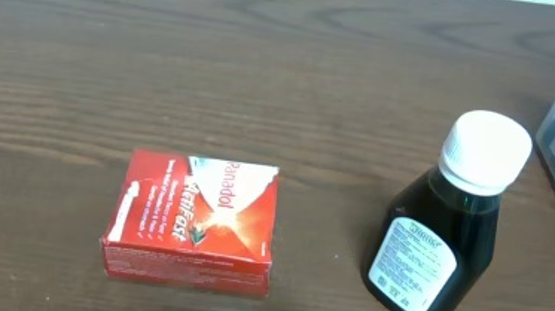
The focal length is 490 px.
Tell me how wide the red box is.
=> 0.079 metres or so.
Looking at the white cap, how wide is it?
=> I'd say 0.030 metres.
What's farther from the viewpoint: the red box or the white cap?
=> The farther one is the red box.
